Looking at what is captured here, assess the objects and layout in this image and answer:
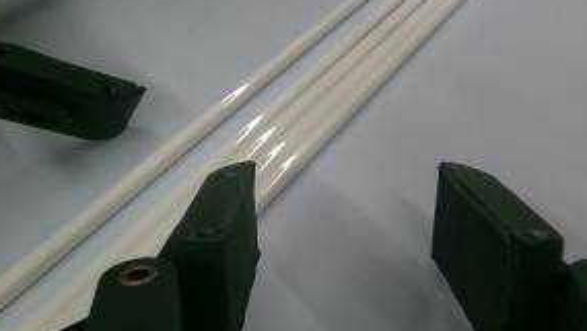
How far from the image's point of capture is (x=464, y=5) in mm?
150

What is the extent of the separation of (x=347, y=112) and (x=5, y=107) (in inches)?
3.74

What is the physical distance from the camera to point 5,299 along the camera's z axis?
0.127m

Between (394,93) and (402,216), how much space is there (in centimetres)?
4.1

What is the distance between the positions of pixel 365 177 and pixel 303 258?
2.8 centimetres

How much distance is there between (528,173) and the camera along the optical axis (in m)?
0.115

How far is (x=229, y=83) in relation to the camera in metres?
0.153

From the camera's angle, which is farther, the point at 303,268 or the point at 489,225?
the point at 303,268

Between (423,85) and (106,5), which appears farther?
(106,5)

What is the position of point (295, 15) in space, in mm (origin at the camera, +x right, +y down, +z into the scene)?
(1, -55, 164)

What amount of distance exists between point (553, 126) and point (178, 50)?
0.127 m

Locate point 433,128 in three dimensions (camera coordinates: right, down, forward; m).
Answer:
(0.041, -0.011, 0.128)

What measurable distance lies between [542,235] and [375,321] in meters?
0.051

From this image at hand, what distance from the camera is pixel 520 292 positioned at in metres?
0.065

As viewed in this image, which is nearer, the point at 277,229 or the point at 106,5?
the point at 277,229

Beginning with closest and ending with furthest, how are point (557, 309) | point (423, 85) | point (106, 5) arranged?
point (557, 309)
point (423, 85)
point (106, 5)

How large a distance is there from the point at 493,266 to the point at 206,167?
0.288 feet

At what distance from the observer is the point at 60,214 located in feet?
0.457

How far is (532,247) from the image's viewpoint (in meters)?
0.063

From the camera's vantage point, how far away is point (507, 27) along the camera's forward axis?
142 mm

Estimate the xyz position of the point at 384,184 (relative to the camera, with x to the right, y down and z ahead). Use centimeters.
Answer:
(2.5, 0.5, 12.2)

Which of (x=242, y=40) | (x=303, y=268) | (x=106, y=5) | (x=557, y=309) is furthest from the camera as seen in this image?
(x=106, y=5)

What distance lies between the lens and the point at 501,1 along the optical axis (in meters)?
0.148
